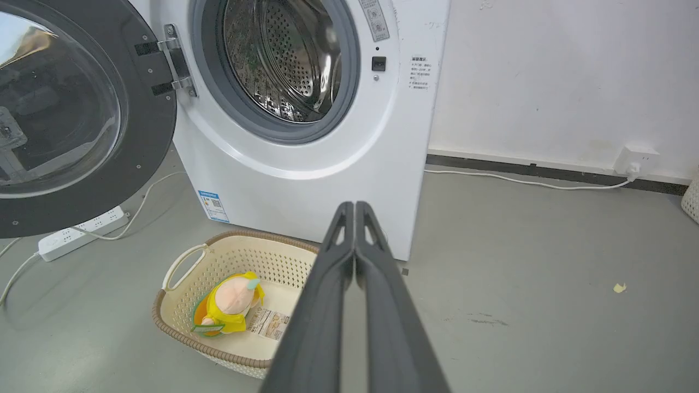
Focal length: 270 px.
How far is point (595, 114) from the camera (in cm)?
82.2
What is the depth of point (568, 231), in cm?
77.0
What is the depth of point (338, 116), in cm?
51.1
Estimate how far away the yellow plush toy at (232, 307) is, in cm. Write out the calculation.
Real size: about 7.9 cm
Edge pixels: (209, 293), (245, 315)
Size in pixels = sqrt((245 - 209)^2 + (315 - 293)^2) = 42 px
Distance from the camera = focal length * real size / size in pixels = 270 * 7.9 / 42 = 50.8 cm
